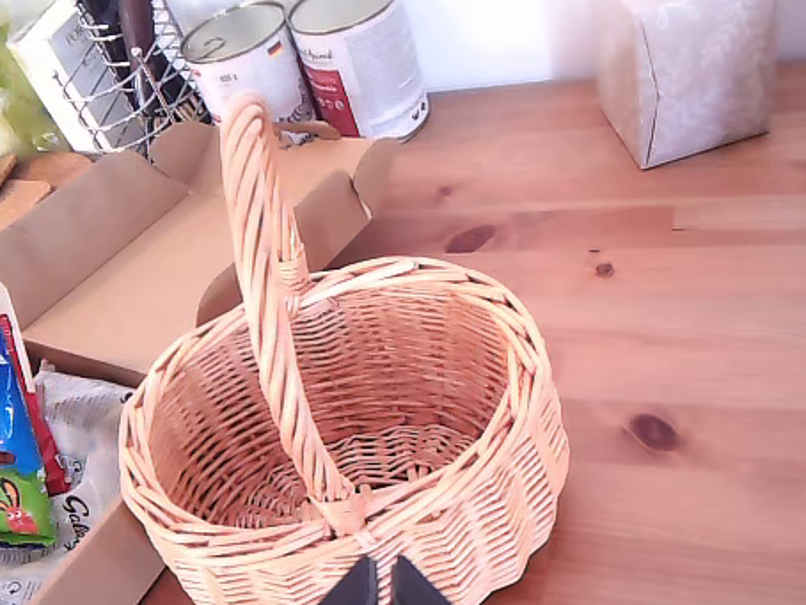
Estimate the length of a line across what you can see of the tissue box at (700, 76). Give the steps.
Actual size ≈ 13.4 cm
Edges: (595, 76), (774, 76)
Apparent size = 774 - 595 = 179 px
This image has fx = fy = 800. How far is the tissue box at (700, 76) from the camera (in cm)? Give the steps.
Depth = focal length · actual size / apparent size = 800 · 13.4 / 179 = 59.9 cm
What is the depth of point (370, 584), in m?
0.118
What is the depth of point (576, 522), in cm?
43.7
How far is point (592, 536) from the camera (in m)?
0.429
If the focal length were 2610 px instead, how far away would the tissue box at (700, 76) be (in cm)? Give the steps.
Depth = focal length · actual size / apparent size = 2610 · 13.4 / 179 = 195.4 cm
